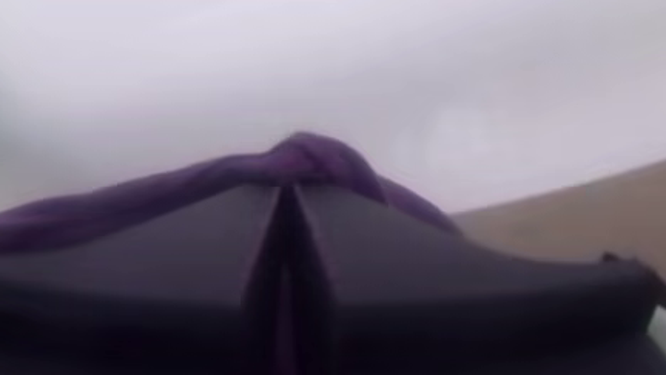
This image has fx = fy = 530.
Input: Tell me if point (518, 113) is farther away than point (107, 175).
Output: nope
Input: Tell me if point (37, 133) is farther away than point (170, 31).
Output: yep
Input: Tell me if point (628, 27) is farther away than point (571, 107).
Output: nope
